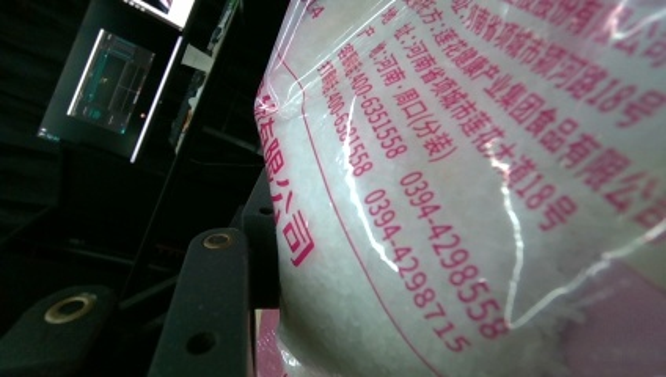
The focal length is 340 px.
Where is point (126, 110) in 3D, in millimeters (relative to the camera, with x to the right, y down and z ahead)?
(-864, -327, 1417)

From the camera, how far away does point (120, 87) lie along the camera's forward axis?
1.395 metres

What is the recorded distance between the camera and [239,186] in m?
1.623

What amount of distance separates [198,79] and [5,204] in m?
1.288

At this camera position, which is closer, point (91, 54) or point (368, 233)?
point (368, 233)

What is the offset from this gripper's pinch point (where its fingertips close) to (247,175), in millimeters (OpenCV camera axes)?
(-417, -67, 1515)

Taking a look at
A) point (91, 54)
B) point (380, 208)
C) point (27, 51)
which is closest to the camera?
point (380, 208)

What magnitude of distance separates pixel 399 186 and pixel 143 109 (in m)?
1.625

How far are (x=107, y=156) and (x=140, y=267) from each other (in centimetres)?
59.2

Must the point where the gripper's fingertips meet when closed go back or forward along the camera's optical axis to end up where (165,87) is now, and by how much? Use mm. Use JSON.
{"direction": "forward", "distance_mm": 1323}

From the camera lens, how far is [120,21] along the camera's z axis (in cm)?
135.5

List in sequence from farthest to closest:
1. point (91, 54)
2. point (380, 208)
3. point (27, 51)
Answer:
point (27, 51) → point (91, 54) → point (380, 208)

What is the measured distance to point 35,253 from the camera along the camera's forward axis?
4.183 feet

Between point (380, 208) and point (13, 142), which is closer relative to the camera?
point (380, 208)

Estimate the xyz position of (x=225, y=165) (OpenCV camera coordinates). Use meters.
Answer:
(-0.493, -0.106, 1.563)

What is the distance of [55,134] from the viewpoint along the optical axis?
4.476ft

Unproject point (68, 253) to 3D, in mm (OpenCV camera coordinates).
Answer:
(-1050, 258, 1341)

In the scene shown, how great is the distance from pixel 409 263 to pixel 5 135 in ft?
7.382

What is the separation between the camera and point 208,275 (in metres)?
0.067

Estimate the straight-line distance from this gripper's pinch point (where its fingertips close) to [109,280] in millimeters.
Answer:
1594

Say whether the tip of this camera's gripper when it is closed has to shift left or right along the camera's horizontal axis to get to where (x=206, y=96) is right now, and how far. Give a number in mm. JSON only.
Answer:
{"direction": "left", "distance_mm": 445}

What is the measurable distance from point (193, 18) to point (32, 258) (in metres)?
1.117

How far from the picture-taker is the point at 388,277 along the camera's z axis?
0.211 ft

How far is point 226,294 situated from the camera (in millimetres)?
63

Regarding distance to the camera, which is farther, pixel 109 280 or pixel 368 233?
pixel 109 280

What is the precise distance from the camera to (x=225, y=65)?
1.178 meters
